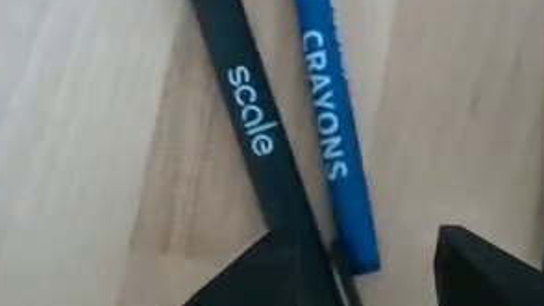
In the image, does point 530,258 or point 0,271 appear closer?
point 0,271

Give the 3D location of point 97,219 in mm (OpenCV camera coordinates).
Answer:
(-34, 13, 120)

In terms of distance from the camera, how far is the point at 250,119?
0.121 meters

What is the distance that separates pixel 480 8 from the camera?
0.142m

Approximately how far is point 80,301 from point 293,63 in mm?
65

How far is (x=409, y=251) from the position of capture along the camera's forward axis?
13.2cm

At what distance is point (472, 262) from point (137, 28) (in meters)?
0.081

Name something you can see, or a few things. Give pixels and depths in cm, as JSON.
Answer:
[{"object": "blue crayon", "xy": [332, 119], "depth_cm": 12.5}, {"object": "black pen", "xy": [248, 132], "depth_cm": 12.1}]

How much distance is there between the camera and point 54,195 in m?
0.119

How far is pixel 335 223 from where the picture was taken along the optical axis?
126mm

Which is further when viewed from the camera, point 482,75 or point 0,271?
point 482,75

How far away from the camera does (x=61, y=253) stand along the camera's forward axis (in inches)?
4.66

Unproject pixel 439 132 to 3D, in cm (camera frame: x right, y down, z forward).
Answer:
(3.9, -0.5, 13.6)

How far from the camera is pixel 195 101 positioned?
0.126m

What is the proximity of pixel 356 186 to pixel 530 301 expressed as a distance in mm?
55

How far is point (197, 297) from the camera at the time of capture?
0.253 ft

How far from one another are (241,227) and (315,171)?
0.020 meters
